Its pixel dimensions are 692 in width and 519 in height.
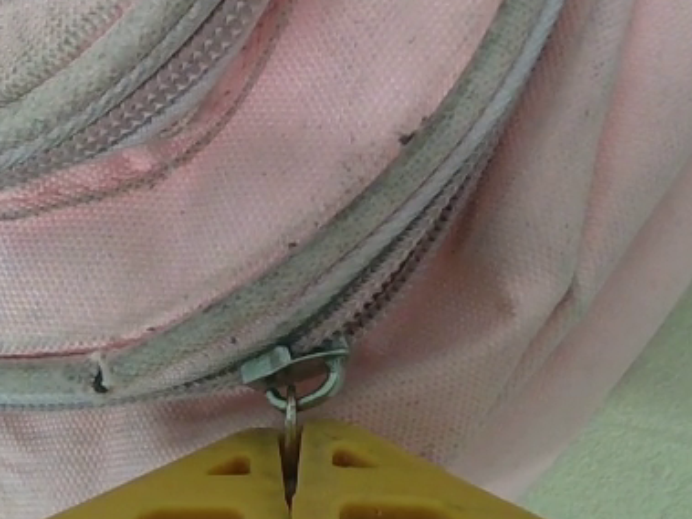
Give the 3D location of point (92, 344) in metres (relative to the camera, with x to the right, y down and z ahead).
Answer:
(-0.037, 0.012, 0.102)

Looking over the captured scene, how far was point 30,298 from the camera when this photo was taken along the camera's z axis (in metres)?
0.103

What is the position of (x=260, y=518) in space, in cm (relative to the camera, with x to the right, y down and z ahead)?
(-0.8, 2.5, 7.1)

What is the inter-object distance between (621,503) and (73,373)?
0.115m

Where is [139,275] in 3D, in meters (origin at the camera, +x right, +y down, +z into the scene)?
(-0.030, 0.002, 0.101)

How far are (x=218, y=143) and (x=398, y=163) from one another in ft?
0.085

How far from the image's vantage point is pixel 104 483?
0.117 metres

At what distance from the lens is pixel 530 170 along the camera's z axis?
0.118 meters

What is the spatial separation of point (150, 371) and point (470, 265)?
0.177 feet

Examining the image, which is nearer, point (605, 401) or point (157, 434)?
point (157, 434)

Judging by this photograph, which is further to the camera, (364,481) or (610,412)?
(610,412)

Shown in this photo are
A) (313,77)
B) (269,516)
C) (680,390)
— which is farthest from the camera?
(680,390)

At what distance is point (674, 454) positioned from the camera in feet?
0.505

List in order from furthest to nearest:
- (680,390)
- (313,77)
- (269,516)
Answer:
1. (680,390)
2. (313,77)
3. (269,516)

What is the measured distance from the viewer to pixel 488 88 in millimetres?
102

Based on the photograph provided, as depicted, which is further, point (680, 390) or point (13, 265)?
point (680, 390)

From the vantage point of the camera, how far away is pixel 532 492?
0.517 feet

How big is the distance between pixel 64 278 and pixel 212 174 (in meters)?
0.027

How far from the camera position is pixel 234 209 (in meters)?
0.100

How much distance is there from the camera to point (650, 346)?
0.513 feet

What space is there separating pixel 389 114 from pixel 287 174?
17mm

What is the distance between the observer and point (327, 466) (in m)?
0.081

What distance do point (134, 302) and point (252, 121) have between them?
3.1cm
